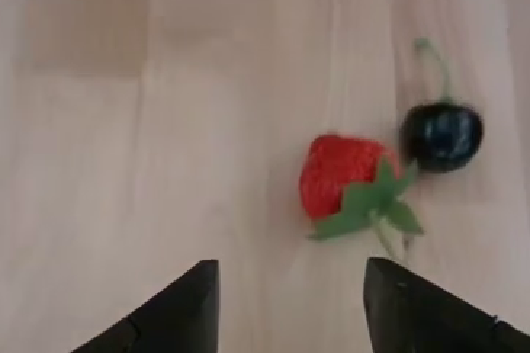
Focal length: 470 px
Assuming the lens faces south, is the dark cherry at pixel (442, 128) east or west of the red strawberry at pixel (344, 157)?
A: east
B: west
B: west
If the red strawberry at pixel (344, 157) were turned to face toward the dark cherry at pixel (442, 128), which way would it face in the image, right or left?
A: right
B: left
A: right
